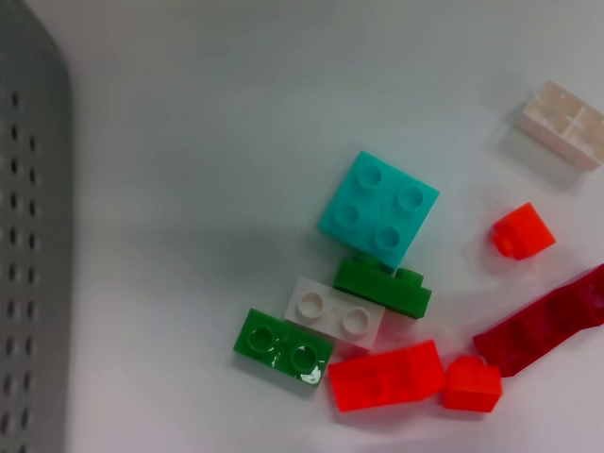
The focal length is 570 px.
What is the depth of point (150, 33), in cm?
21.6
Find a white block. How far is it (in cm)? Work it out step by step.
Position in the image: (335, 313)
Edge pixels: (291, 297), (378, 329)
Apparent span = sqrt((378 - 291)^2 + (329 - 297)^2) = 93 px
Actual span ≈ 3.0 cm
Distance from the camera = focal length * actual span / apparent span = 570 * 3.0 / 93 = 18.4 cm
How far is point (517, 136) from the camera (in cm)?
20.3
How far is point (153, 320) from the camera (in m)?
0.20
